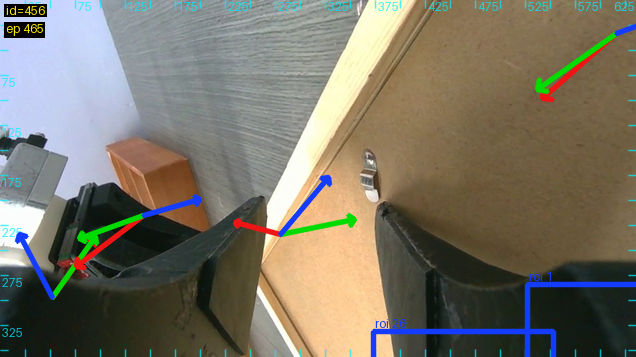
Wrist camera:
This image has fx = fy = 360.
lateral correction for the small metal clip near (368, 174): Right 2.1 cm
